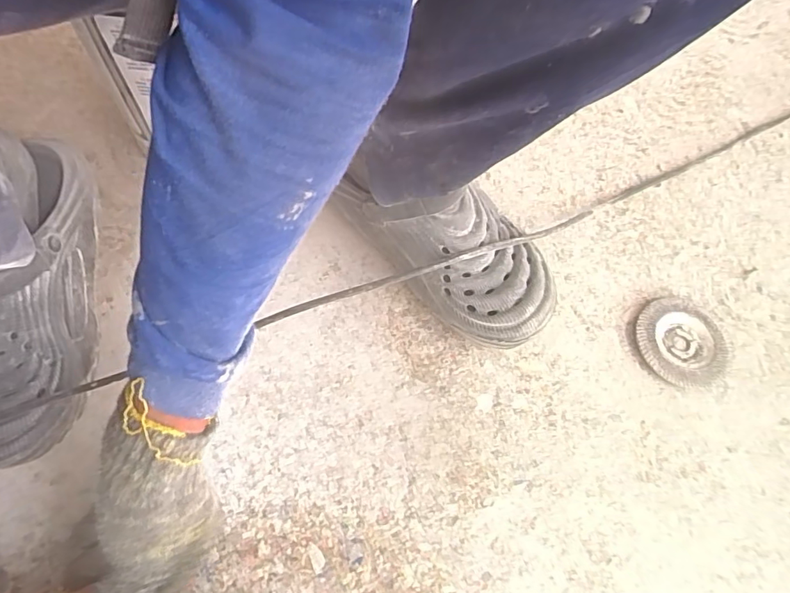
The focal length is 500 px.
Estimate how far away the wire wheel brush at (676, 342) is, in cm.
50.6
